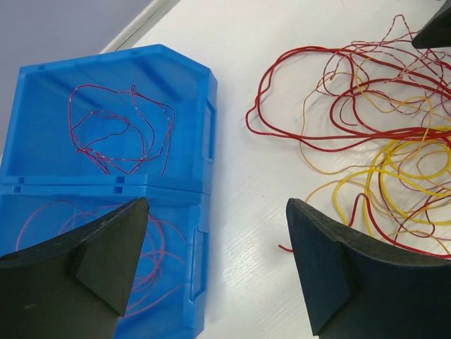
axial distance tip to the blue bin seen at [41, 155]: 6 inches
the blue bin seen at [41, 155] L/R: Left
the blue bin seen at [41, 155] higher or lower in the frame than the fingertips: Higher
